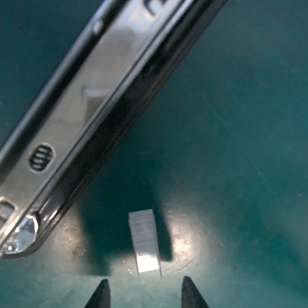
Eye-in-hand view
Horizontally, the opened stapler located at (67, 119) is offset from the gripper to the left.
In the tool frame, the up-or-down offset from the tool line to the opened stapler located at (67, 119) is 7.7 centimeters up.
